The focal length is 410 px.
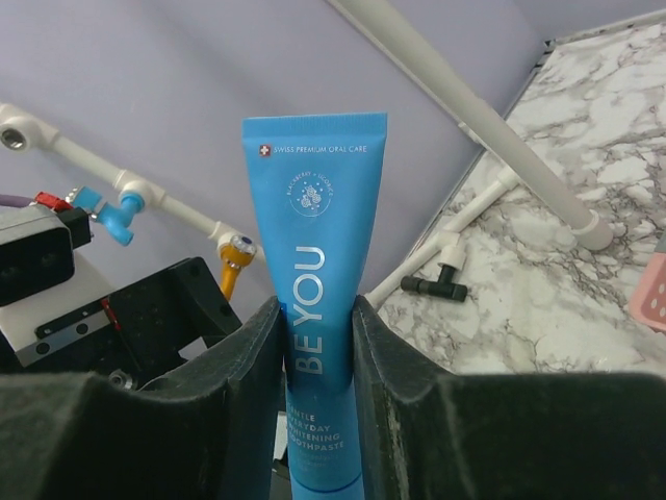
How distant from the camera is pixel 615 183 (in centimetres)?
50.3

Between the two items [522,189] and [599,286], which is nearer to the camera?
[599,286]

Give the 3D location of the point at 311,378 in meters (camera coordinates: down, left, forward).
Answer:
(0.040, 0.008, 0.129)

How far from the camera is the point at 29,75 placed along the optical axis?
53.5 cm

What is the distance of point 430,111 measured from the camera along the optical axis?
2.469 ft

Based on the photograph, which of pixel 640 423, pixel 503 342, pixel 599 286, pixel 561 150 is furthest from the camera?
pixel 561 150

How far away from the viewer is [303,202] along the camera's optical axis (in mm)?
122

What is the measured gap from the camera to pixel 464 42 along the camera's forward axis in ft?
2.459

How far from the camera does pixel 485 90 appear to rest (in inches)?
31.16

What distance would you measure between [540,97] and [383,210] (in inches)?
13.19

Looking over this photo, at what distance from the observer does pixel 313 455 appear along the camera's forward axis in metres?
0.137

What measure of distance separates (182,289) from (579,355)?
40.8cm

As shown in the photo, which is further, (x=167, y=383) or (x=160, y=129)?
(x=160, y=129)

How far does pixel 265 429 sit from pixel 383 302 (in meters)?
0.655

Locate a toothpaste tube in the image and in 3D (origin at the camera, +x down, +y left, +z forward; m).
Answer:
[312, 240], at (-0.004, 0.007, 0.123)

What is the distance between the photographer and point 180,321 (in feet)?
0.842

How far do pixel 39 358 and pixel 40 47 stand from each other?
0.515 metres

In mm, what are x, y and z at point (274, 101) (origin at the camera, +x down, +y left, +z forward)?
(-243, 100, 654)
